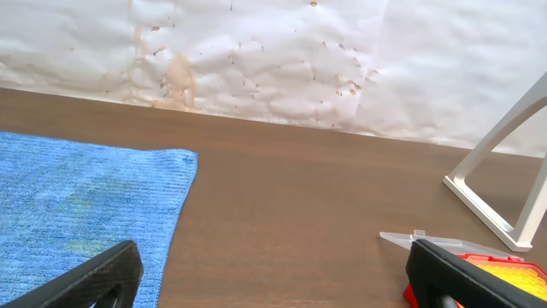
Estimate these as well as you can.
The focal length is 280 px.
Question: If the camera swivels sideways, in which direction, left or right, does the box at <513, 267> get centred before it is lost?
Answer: Right.

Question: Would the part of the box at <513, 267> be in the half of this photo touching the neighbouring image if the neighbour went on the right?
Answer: Yes.

